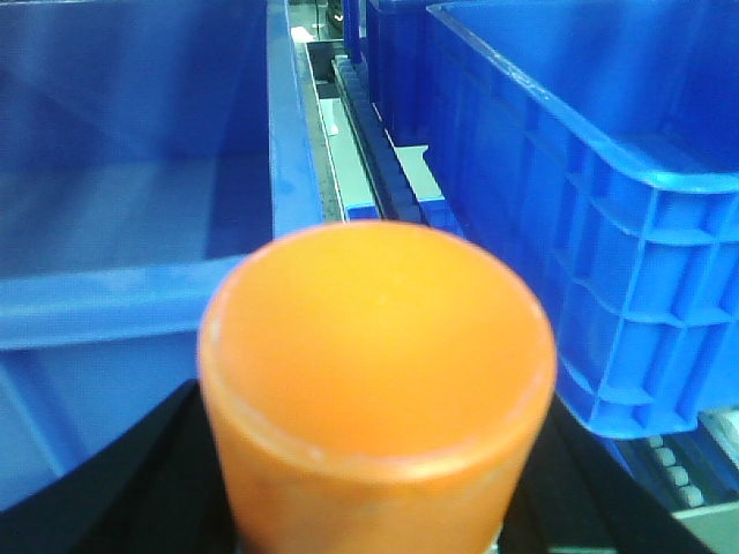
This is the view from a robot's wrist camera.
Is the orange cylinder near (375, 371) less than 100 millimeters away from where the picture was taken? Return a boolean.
True

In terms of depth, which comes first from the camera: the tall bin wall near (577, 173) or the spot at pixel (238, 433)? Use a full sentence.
In this photo, of the tall bin wall near (577, 173) and the spot at pixel (238, 433), the one closer to the camera is the spot at pixel (238, 433).

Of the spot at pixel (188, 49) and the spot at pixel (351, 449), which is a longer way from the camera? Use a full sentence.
Measured from the camera, the farther of the spot at pixel (188, 49) and the spot at pixel (351, 449) is the spot at pixel (188, 49).

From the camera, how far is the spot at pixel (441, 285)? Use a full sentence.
Along the camera's viewing axis, the spot at pixel (441, 285) is 84 millimeters out.

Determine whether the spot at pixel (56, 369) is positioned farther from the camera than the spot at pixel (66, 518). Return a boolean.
True

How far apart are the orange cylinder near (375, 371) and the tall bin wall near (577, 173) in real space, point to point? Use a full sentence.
Between the orange cylinder near (375, 371) and the tall bin wall near (577, 173), the distance is 272 millimeters.

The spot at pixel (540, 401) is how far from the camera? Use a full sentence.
Judging by eye, the spot at pixel (540, 401) is 71 millimeters from the camera.

